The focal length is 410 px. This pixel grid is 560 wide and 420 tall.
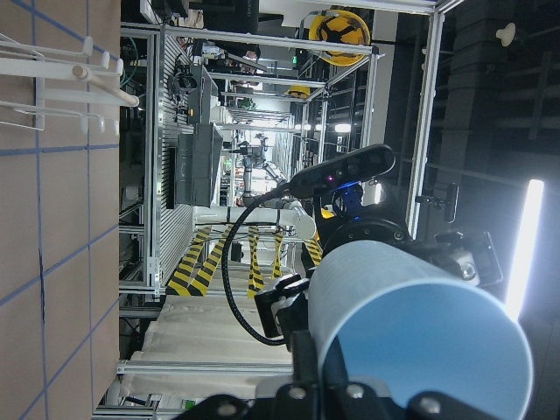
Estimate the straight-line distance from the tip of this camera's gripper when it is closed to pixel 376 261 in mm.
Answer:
46

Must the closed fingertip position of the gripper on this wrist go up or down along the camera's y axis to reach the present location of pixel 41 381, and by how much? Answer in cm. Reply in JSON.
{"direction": "down", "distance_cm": 27.9}

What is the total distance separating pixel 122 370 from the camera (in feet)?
4.35

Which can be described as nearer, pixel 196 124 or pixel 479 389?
pixel 479 389

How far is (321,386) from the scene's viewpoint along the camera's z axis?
0.13 metres

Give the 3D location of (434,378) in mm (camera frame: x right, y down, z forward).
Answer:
(69, 76, 185)

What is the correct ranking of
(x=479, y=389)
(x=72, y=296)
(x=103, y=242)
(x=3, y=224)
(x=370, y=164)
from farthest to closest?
(x=103, y=242)
(x=72, y=296)
(x=3, y=224)
(x=370, y=164)
(x=479, y=389)

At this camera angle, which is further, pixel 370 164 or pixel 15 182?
pixel 15 182

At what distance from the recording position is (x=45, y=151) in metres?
0.76

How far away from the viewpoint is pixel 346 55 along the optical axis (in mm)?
1773

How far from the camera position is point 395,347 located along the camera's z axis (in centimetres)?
20.2

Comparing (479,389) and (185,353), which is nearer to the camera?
(479,389)

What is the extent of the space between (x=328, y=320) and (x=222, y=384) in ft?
6.92

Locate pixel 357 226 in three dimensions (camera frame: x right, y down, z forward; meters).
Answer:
(0.055, 0.011, 0.299)

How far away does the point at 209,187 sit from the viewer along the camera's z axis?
2.02m

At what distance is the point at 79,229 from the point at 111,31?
0.53m

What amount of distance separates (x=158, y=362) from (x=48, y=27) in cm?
106.7

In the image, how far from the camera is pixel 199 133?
1979 mm

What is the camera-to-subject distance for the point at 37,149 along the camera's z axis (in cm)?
73.2

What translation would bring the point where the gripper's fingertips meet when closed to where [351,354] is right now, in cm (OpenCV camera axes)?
(2.2, 1.4, 4.3)

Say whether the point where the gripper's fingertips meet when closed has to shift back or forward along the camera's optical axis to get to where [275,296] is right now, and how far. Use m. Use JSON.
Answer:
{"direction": "forward", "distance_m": 0.102}

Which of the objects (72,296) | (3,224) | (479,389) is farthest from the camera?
(72,296)

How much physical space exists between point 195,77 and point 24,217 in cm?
157.6

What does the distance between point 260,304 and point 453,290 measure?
0.13 meters

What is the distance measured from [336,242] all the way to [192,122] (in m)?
1.99

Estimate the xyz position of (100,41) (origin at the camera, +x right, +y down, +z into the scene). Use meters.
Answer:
(-0.447, -0.418, 0.994)

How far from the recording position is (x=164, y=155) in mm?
1850
